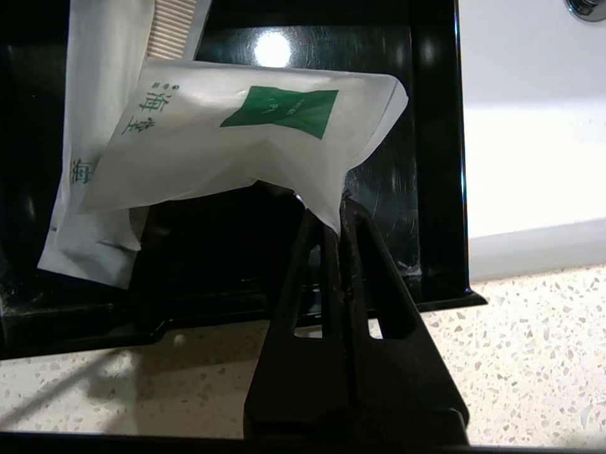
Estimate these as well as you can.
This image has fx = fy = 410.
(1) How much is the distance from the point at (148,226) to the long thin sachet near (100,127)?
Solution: ~4.8cm
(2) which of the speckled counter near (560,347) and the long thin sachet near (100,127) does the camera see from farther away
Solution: the speckled counter
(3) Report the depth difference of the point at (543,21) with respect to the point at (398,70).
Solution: ~21.5cm
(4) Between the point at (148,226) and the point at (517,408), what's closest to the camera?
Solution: the point at (148,226)
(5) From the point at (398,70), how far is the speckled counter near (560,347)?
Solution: ~17.4cm
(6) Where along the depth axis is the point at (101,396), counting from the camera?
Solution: ~19.6cm
